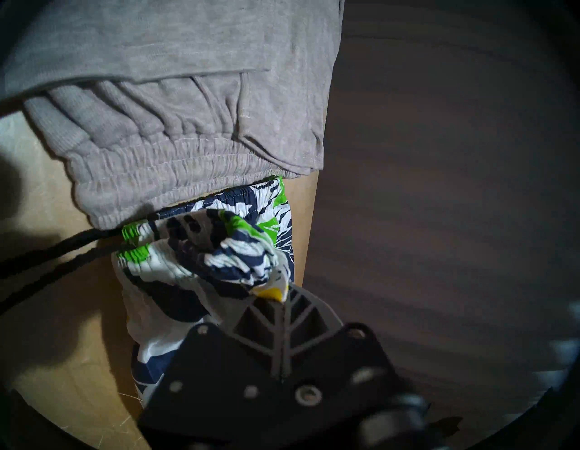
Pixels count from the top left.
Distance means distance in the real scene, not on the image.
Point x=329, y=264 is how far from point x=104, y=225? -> 96.5 cm
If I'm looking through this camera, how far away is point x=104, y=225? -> 10.6 cm
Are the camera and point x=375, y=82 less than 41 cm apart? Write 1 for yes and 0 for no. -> 0
